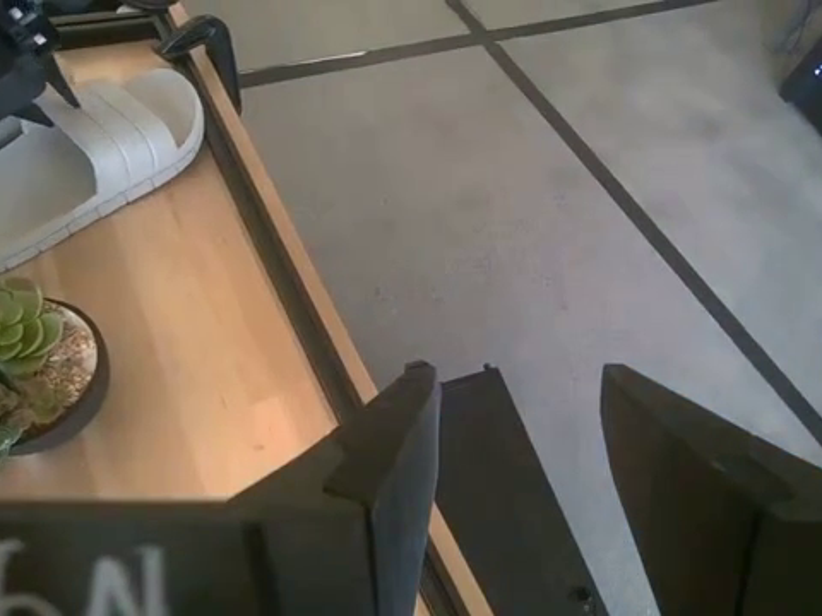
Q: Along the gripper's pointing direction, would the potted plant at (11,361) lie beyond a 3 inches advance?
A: yes
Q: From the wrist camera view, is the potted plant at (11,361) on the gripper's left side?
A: yes
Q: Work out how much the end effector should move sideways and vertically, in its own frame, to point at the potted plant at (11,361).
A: 10.9 inches left, 3.6 inches down
